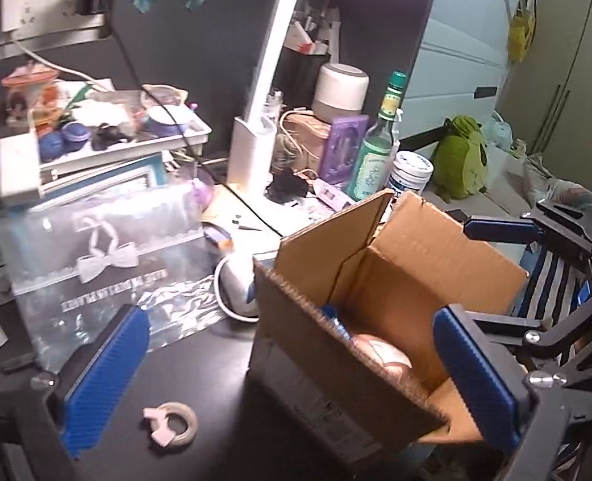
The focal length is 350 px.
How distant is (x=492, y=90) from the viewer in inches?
58.47

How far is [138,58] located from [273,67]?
0.673ft

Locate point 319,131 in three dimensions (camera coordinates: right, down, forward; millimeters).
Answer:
(39, -184, 569)

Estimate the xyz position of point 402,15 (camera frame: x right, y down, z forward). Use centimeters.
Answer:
(18.5, -37.8, 48.3)

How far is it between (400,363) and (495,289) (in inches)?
4.54

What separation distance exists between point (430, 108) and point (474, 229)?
2.788 feet

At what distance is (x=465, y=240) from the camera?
0.301m

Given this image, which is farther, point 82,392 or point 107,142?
point 107,142

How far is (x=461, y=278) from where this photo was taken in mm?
298

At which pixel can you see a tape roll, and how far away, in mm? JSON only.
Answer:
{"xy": [171, 426], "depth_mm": 274}

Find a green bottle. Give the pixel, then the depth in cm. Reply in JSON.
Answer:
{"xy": [376, 146], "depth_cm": 50.9}

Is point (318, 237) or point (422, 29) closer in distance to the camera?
point (318, 237)

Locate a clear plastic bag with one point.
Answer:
(117,260)

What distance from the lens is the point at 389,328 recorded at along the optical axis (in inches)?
14.33

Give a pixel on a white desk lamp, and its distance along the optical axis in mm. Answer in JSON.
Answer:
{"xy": [262, 140], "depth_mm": 464}

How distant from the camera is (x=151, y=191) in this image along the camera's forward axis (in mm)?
349

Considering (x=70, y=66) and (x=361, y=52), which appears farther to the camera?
(x=361, y=52)

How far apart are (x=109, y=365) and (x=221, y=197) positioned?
1.411ft

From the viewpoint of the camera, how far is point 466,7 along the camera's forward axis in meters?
0.952

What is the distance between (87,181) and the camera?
0.992ft

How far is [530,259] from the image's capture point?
112.5cm
